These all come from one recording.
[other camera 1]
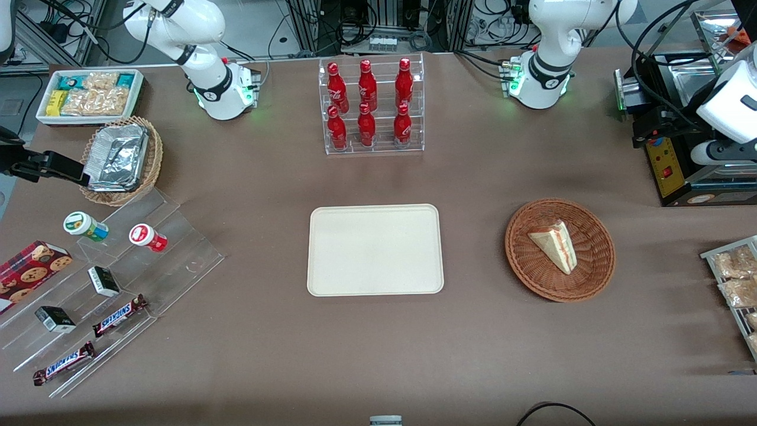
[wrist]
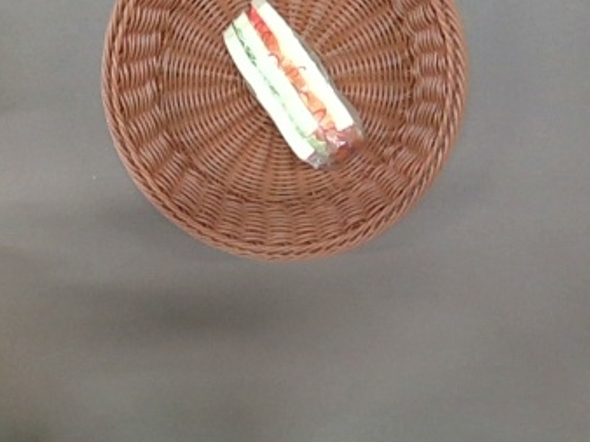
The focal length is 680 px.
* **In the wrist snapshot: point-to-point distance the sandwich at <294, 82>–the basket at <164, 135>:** 150 mm
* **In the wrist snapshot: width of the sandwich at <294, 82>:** 52 mm
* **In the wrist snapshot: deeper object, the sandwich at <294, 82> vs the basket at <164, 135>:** the basket
